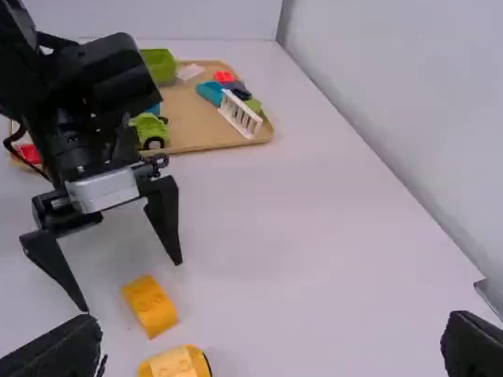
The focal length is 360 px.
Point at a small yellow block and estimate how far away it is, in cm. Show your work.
Position in the image: (154, 311)
Opposite edges: (136, 280), (166, 329)
Apparent span = sqrt((166 - 136)^2 + (329 - 280)^2) = 57 px
Real span: about 5.7 cm
Depth = focal length * real span / apparent span = 360 * 5.7 / 57 = 36.0 cm
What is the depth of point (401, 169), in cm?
62.5
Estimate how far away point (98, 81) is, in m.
0.31
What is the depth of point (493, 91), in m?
0.46
